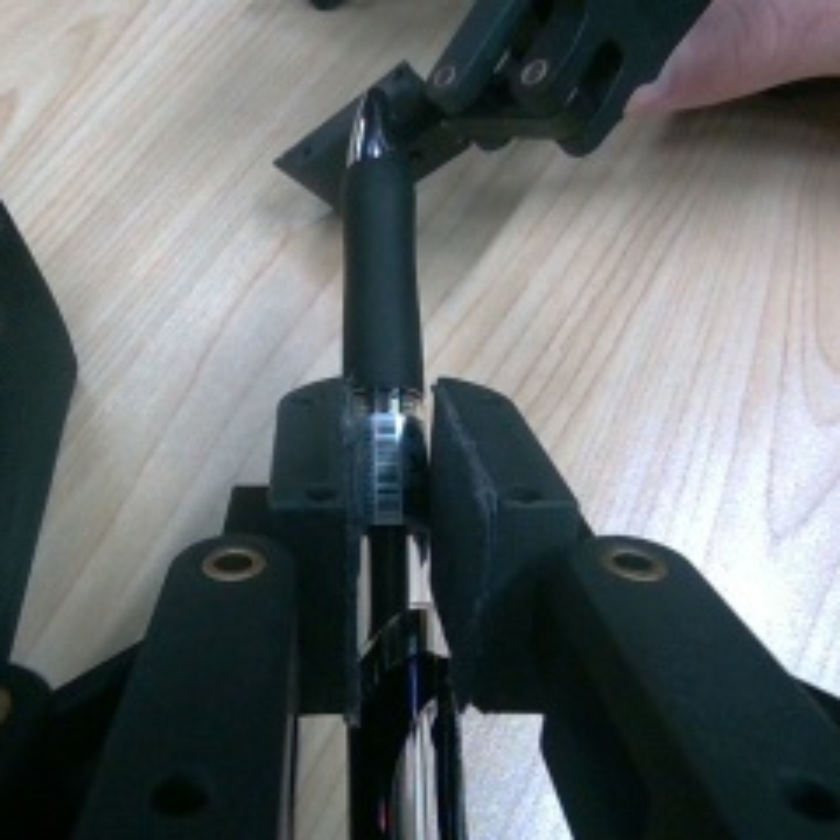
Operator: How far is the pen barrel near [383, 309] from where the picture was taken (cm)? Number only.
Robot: 11.0
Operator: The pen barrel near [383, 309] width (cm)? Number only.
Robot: 1.0
